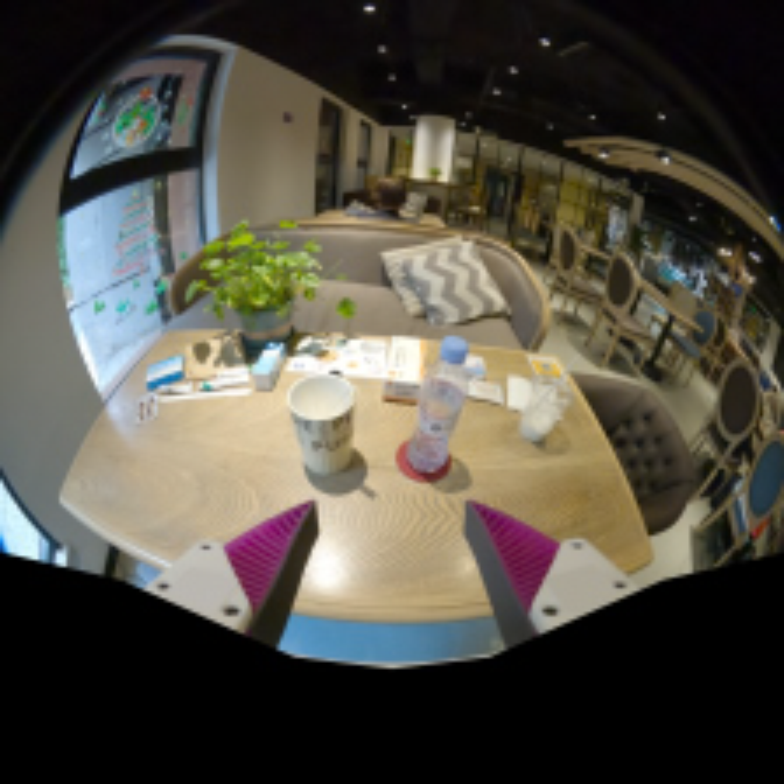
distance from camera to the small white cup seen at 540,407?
The camera is 494 mm from the small white cup seen at 540,407.

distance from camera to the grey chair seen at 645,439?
The camera is 742 mm from the grey chair seen at 645,439.

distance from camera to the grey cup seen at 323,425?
The camera is 366 mm from the grey cup seen at 323,425.

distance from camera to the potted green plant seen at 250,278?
The camera is 557 mm from the potted green plant seen at 250,278.

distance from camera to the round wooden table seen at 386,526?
The camera is 393 mm from the round wooden table seen at 386,526.

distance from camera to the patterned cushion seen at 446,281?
The camera is 1301 mm from the patterned cushion seen at 446,281.

